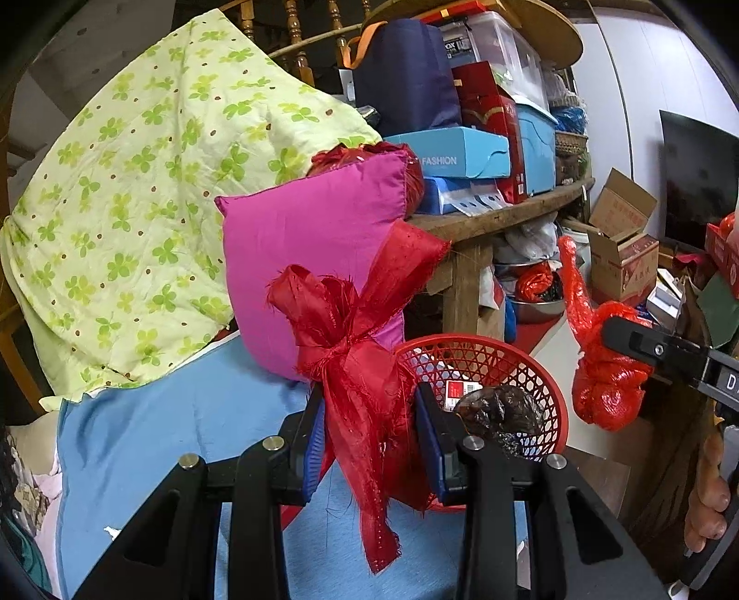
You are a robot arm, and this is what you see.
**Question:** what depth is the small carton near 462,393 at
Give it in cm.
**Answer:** 35.0

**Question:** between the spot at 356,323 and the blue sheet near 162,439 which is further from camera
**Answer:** blue sheet near 162,439

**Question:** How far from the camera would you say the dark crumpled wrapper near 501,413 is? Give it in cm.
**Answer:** 29.2

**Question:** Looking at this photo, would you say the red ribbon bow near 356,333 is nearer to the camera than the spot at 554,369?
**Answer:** yes

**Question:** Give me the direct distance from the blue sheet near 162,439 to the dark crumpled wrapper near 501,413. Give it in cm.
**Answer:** 62.2

